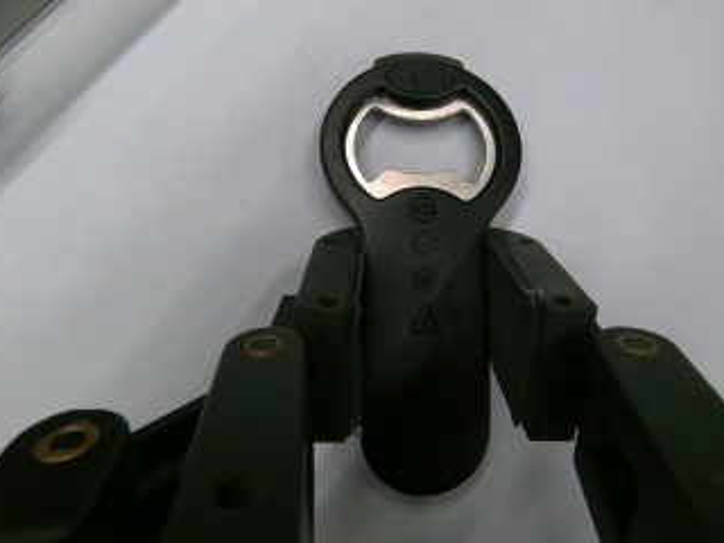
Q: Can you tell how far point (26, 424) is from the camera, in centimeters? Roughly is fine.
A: about 11 cm
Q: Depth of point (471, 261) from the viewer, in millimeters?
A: about 94 mm
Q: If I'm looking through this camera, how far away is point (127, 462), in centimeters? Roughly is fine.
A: about 6 cm
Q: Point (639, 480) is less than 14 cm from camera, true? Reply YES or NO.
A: YES
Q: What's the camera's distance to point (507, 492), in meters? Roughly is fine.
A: about 0.10 m
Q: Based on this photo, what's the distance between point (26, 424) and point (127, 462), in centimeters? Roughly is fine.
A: about 6 cm
